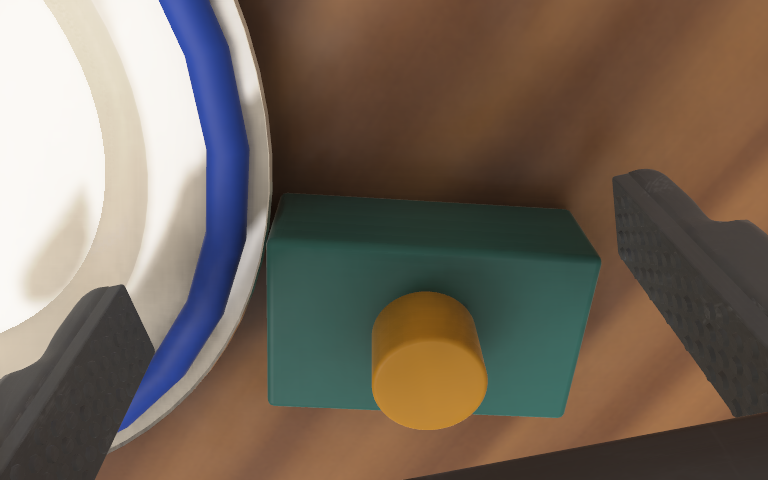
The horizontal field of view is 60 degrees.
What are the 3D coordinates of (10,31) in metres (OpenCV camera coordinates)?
(-0.087, -0.049, 0.156)

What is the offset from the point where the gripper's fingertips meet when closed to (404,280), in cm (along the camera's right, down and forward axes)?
(0.8, 0.3, 0.6)

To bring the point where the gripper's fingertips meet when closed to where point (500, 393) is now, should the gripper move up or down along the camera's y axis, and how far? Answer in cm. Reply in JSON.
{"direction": "down", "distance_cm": 3.4}

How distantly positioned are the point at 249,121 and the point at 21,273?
0.277 ft

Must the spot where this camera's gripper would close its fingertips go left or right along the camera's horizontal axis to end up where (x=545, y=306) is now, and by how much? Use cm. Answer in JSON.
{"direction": "right", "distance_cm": 4.3}

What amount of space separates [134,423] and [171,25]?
4.53 inches

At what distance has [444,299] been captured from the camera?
0.520 feet

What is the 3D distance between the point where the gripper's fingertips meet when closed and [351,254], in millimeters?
6

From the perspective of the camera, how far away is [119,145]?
16.3 centimetres

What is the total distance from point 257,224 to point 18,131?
0.064 meters

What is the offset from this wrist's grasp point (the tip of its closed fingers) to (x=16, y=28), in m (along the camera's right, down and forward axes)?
(-0.083, -0.056, 0.003)

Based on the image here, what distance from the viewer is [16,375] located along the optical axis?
0.125 m

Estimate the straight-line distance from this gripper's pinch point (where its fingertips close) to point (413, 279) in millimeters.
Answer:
12

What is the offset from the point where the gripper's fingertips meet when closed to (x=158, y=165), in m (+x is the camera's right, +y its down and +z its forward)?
(-0.051, -0.024, 0.008)

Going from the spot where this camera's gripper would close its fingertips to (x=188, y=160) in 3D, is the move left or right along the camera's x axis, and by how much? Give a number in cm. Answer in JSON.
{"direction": "left", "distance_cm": 4.4}

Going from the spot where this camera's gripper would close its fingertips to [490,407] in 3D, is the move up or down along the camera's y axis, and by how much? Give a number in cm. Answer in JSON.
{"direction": "down", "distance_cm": 3.8}

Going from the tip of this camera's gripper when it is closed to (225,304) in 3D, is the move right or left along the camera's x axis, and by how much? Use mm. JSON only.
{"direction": "left", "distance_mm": 38}

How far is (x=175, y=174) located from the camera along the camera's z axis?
6.33 inches

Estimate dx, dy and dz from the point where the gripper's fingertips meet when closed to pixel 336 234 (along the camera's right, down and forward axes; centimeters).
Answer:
(-0.8, -0.8, 0.6)

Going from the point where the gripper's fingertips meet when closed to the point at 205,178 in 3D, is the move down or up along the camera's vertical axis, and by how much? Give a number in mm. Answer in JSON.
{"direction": "up", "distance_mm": 21}
